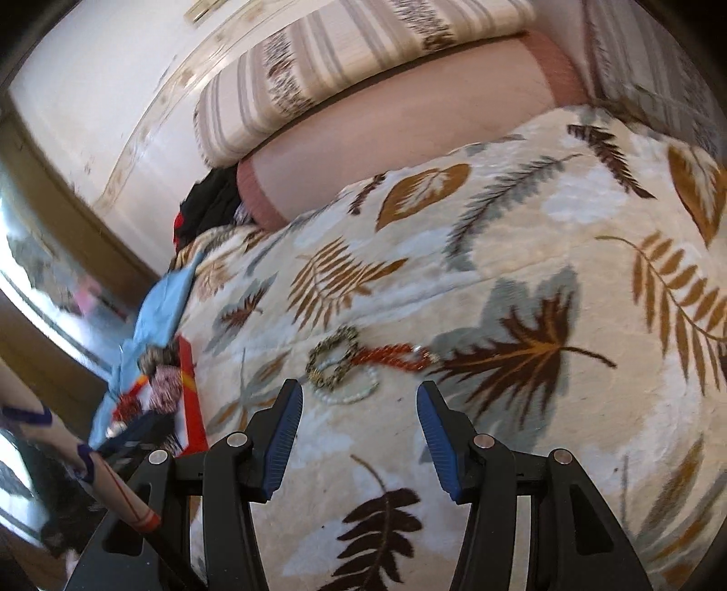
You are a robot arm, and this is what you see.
Do you have the leaf blanket in sight? (Y/N)
Y

closer one? pixel <154, 128> / pixel <150, 352>
pixel <150, 352>

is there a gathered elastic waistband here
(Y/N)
N

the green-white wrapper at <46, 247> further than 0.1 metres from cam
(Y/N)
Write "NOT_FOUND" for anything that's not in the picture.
NOT_FOUND

Between pixel <459, 386> and pixel <152, 272>, which is nearer the lens?
pixel <459, 386>

